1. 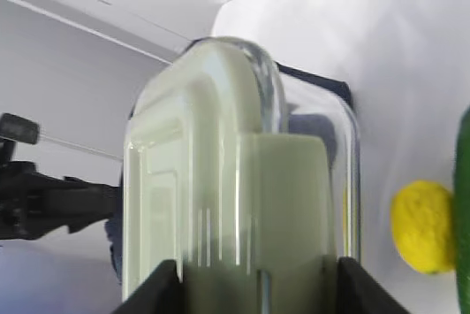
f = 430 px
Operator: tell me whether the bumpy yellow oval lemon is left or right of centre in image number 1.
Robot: Right.
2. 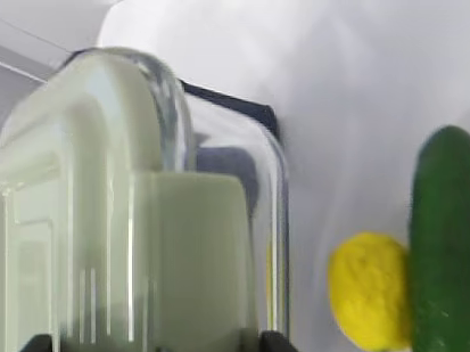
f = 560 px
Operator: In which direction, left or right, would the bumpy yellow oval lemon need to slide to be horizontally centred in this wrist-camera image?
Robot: Left.
